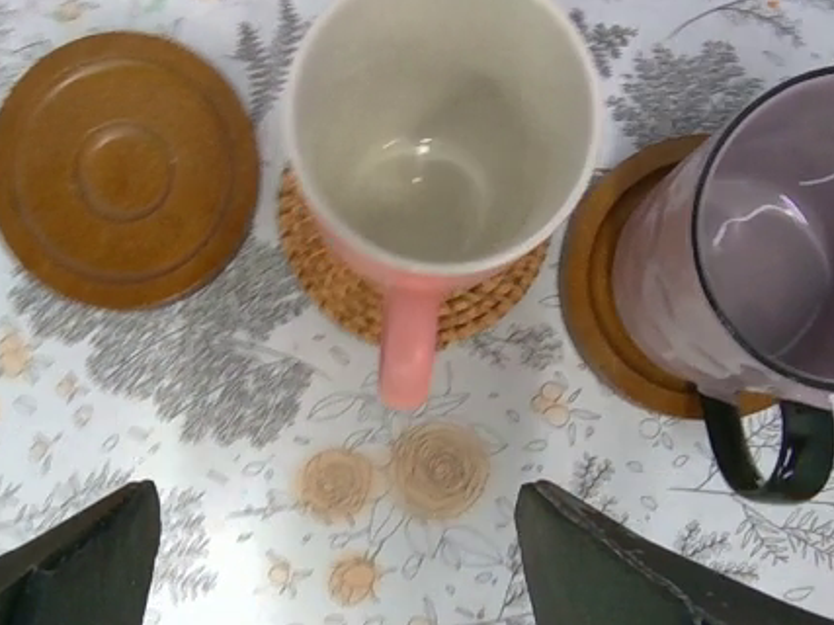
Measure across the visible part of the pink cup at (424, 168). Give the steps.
True size ≈ 7.7 cm
Edge pixels: (293, 68), (530, 250)
Size in the image = √((530 - 293)² + (250 - 68)²) = 299 px
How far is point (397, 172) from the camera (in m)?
0.30
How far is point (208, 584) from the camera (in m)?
0.31
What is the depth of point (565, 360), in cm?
30.2
